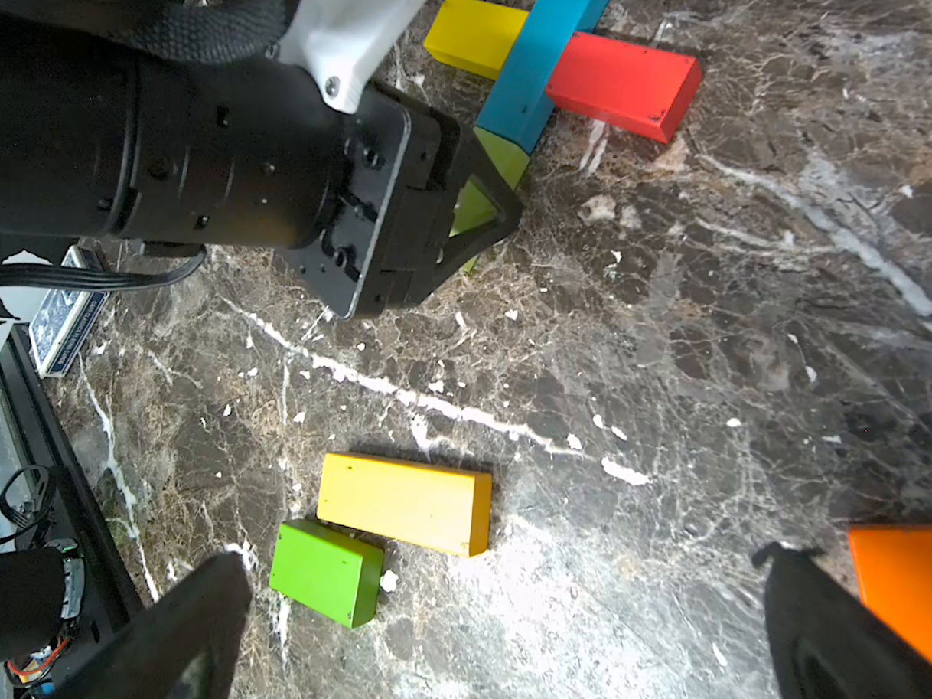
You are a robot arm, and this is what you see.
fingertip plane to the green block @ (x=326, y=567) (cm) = 9.9
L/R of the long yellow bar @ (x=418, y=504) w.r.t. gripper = left
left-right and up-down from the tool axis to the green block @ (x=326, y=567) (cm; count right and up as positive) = -8.1, -13.2
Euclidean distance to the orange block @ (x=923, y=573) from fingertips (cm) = 12.6
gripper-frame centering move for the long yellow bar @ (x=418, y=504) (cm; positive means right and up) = -3.5, -9.2
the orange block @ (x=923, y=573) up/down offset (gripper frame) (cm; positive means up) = -4.0
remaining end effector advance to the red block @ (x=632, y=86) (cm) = 16.4
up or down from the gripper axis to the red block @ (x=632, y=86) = up
